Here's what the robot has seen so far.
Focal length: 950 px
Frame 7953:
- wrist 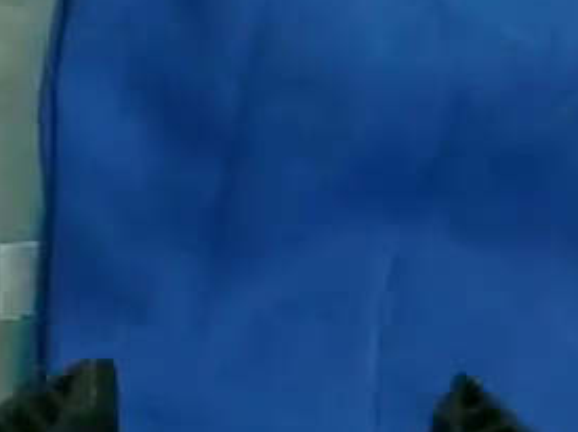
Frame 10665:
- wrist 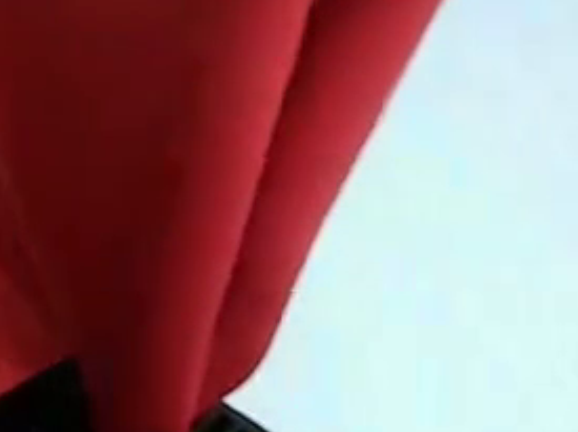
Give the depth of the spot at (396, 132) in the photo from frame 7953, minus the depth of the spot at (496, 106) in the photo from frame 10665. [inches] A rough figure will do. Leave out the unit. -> -8
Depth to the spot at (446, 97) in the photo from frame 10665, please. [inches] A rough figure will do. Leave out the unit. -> 14
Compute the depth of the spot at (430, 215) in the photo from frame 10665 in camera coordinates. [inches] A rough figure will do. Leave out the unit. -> 14
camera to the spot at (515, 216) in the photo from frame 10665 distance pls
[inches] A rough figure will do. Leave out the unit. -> 15
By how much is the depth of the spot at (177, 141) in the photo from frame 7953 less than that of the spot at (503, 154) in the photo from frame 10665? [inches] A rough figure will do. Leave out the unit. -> 8
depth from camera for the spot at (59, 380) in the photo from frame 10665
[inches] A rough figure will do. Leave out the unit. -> 5
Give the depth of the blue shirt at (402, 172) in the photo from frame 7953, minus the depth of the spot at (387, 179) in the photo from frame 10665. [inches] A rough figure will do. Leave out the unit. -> -7
